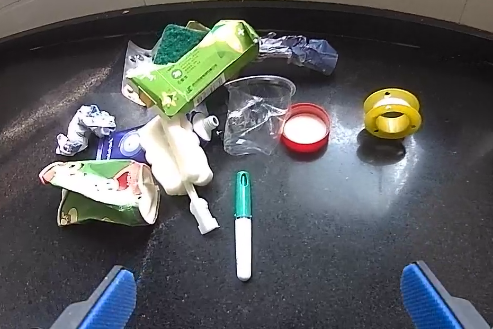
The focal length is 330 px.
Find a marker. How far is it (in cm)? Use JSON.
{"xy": [242, 178], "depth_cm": 29.8}
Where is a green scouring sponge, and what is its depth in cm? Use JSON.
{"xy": [177, 39], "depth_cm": 34.3}
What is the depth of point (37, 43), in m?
0.474
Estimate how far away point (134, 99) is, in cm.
37.1
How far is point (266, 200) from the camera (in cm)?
29.6
